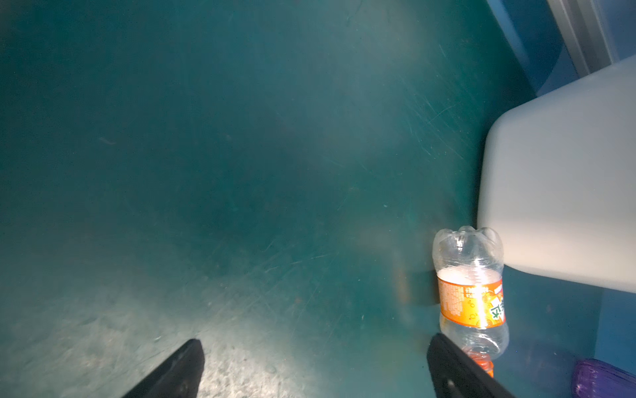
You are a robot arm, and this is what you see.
distance camera the spot at pixel (129, 282)
Answer:
It's about 13.5 cm away.
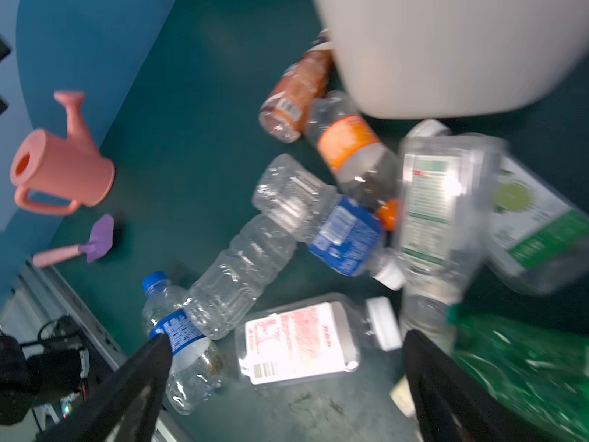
distance camera the spot at pixel (228, 197)
Answer:
It's about 35.9 cm away.
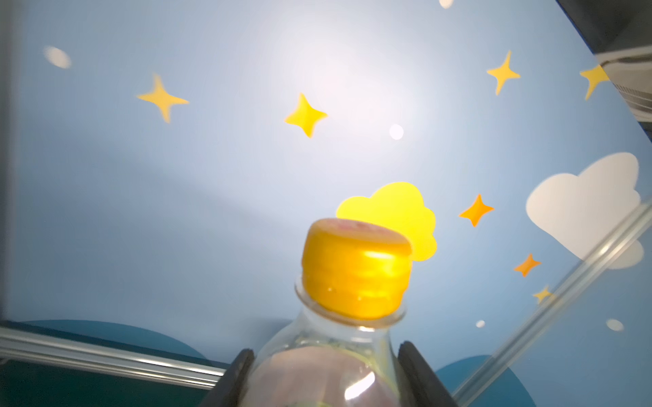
distance camera the spot at pixel (434, 231)
Answer:
It's about 47.2 cm away.
